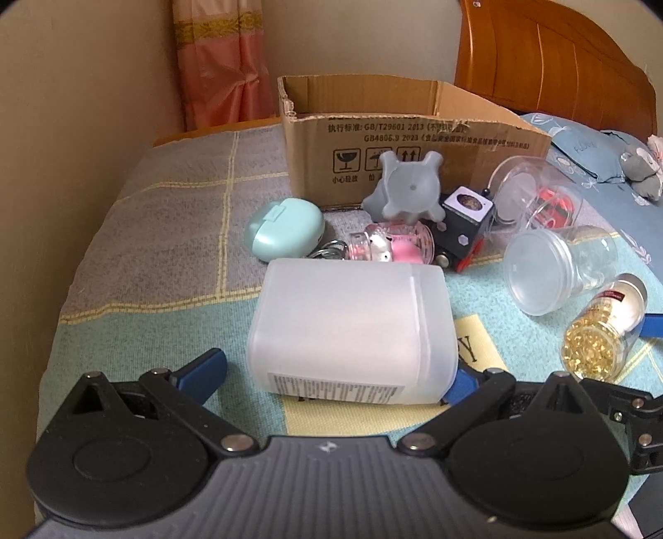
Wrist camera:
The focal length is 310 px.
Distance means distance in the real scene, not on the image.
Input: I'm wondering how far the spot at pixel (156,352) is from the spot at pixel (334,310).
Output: 105 millimetres
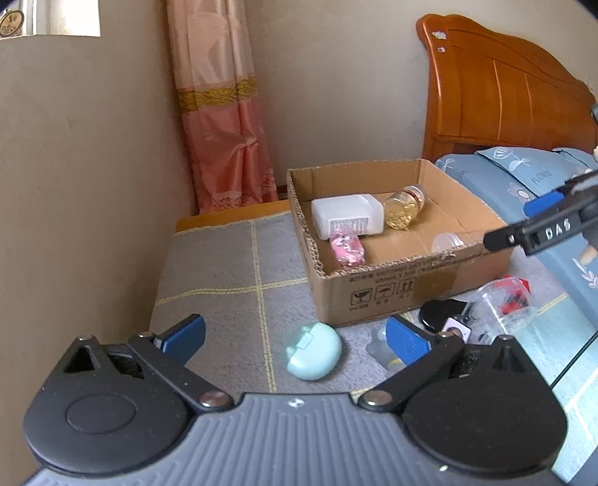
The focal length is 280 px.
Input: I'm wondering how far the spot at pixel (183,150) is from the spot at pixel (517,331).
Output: 848 millimetres
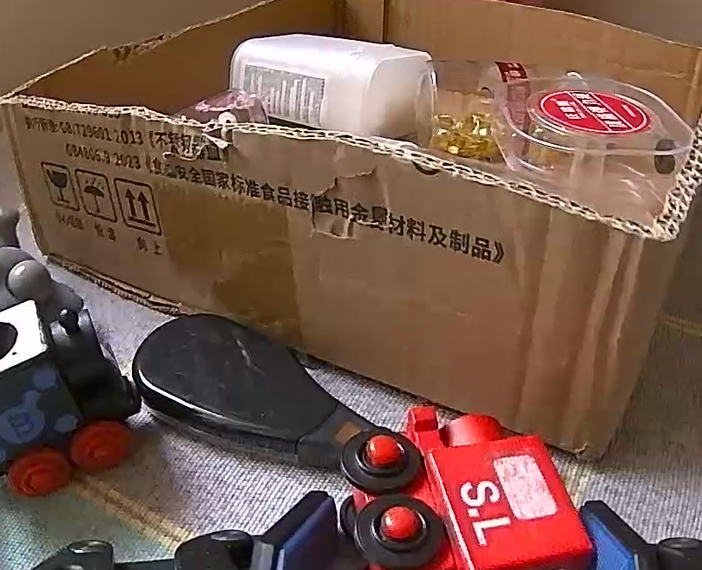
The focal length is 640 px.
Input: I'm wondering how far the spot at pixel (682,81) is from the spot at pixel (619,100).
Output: 109 millimetres
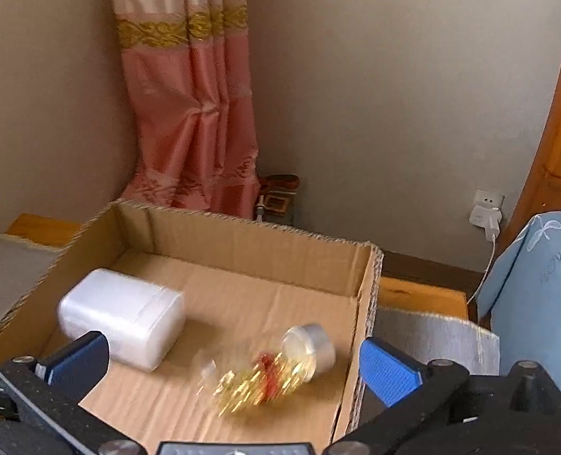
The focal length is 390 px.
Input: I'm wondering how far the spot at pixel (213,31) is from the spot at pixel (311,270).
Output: 479 millimetres
